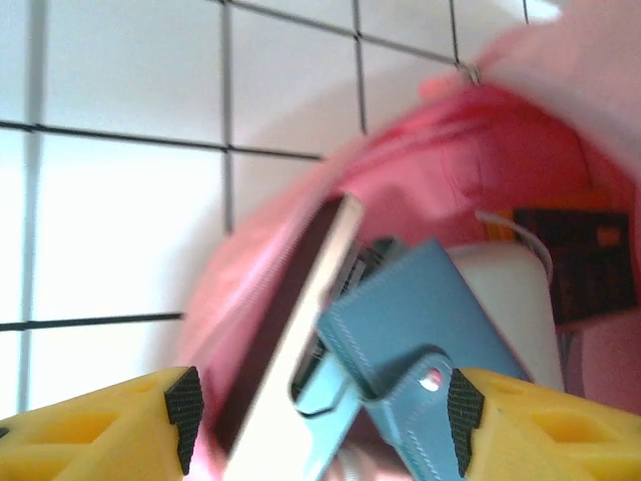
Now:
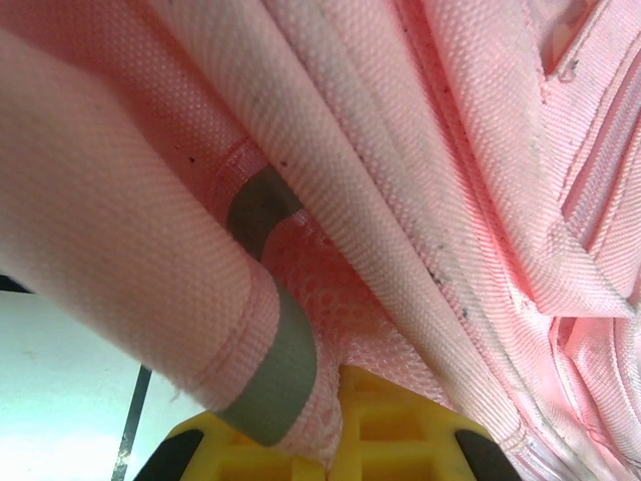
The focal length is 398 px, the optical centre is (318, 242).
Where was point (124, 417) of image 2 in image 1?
out of view
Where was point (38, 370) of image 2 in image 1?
out of view
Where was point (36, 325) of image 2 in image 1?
out of view
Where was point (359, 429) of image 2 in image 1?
on the gripper
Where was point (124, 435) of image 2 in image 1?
out of view
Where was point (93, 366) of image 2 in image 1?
out of view
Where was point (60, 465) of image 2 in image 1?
out of view
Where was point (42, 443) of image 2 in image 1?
out of view
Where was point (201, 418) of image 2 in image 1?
on the gripper
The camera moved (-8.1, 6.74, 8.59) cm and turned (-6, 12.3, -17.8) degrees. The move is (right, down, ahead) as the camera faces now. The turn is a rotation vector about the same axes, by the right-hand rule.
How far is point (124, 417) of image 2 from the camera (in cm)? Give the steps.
Match in image 1: out of view, so can't triangulate
Estimated depth ≈ 12.5 cm
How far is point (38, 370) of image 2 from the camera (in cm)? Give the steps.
Match in image 1: out of view, so can't triangulate
Estimated depth ≈ 10.9 cm
